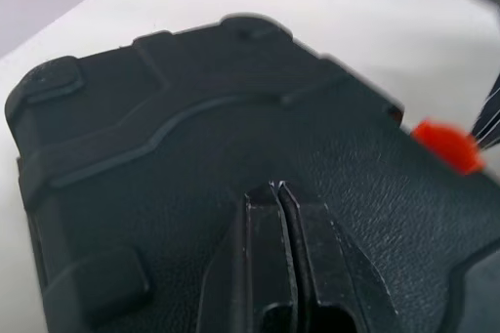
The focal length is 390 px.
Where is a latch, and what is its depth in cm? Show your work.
Position in the image: (447, 144)
Opposite edges: (421, 121), (483, 168)
Apparent size = √((483 − 421)² + (168 − 121)²) = 78 px
Actual size ≈ 2.9 cm
Distance from the camera = focal length × actual size ÷ apparent size = 390 × 2.9 ÷ 78 = 14.5 cm
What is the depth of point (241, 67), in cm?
16.9
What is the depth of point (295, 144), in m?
0.130
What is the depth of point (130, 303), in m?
0.096
